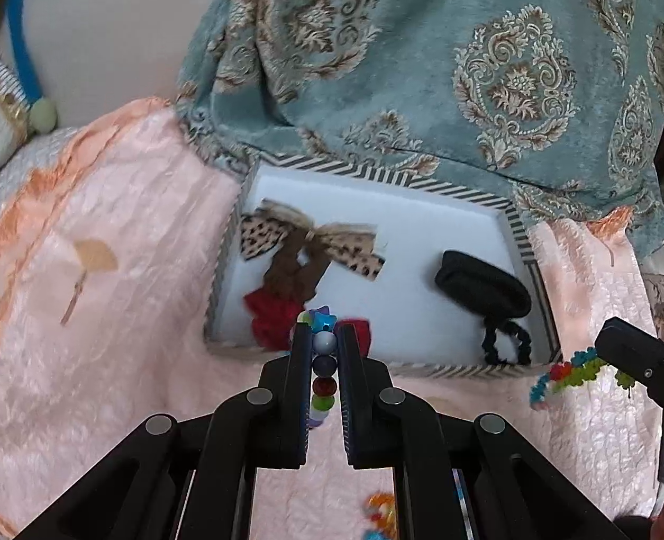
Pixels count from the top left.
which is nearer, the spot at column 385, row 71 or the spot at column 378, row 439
The spot at column 378, row 439 is nearer.

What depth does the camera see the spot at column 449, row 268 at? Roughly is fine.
0.30 metres.

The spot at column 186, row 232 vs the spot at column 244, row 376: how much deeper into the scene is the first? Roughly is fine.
By about 0.06 metres.

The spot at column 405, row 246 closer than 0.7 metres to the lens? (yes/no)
yes

